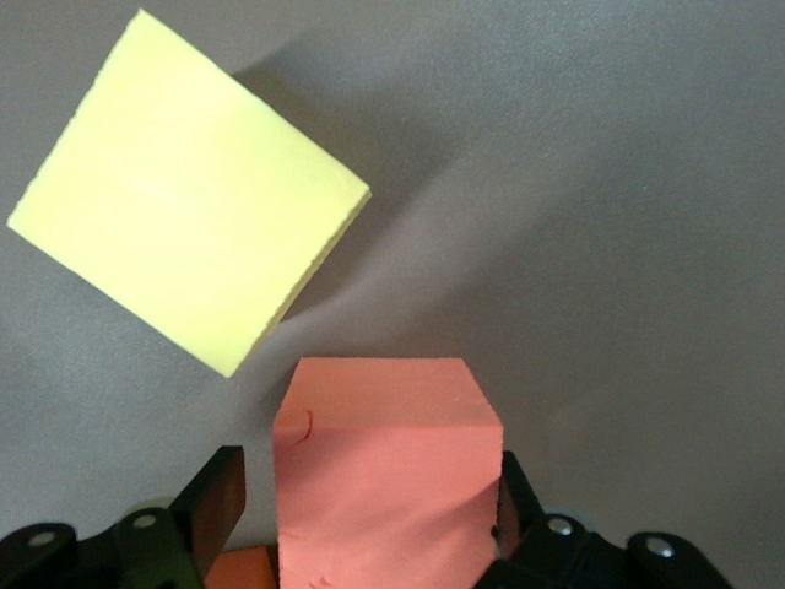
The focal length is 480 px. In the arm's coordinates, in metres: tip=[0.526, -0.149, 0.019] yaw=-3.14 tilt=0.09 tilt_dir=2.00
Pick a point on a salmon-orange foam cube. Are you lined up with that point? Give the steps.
Salmon-orange foam cube: pixel (386, 480)
Where the gripper would land: (366, 479)
Offset right in the picture ~ 0.006 m
Offset up in the picture ~ 0.019 m
Picture right, in the arm's axes = (cos(yaw), sin(yaw)) = (cos(-3.14), sin(-3.14)) = (-1.000, -0.002)
Picture up, in the arm's axes = (-sin(yaw), cos(yaw)) = (0.002, -1.000)
Move = offset right * picture right + offset up * picture up = 0.006 * (-1.000, -0.002) + 0.019 * (0.002, -1.000) = (-0.006, -0.019) m
Goal = tip + move = (0.526, -0.149) + (-0.006, -0.019) = (0.520, -0.168) m
Length of the move = sqrt((-0.006)**2 + (-0.019)**2) = 0.01992 m
Lined up (within 0.02 m)? 0.01992 < 0.02, so yes
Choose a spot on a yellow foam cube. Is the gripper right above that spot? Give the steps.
Yellow foam cube: pixel (185, 258)
Where the gripper would land: (366, 479)
Offset right in the picture ~ -0.041 m
Offset up in the picture ~ 0.081 m
Picture right, in the arm's axes = (cos(yaw), sin(yaw)) = (cos(-3.14), sin(-3.14)) = (-1.000, -0.002)
Picture up, in the arm's axes = (-sin(yaw), cos(yaw)) = (0.002, -1.000)
Move = offset right * picture right + offset up * picture up = -0.041 * (-1.000, -0.002) + 0.081 * (0.002, -1.000) = (0.041, -0.081) m
Goal = tip + move = (0.526, -0.149) + (0.041, -0.081) = (0.567, -0.230) m
Length of the move = sqrt(0.041**2 + (-0.081)**2) = 0.091 m
Lined up (within 0.02 m)? 0.091 >= 0.02, so no
